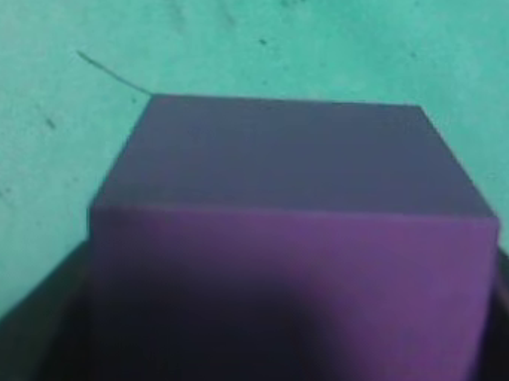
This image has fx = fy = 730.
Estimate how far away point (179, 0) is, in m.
0.152
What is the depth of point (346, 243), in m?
0.092
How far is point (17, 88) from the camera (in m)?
0.155
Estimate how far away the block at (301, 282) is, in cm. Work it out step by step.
Real size ≈ 5.3 cm
Edges: (90, 280), (492, 285)
Size in the image = √((492 - 90)² + (285 - 280)²) = 402 px
Distance from the camera = focal length × real size / size in the image = 730 × 5.3 / 402 = 9.6 cm
